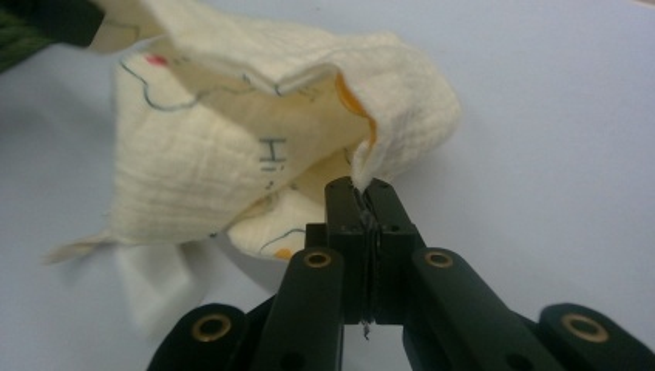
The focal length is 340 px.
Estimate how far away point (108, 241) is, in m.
0.172
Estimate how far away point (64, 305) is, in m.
0.157
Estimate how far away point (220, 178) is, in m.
0.102
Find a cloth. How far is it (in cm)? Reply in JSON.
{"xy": [269, 107], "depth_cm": 10.4}
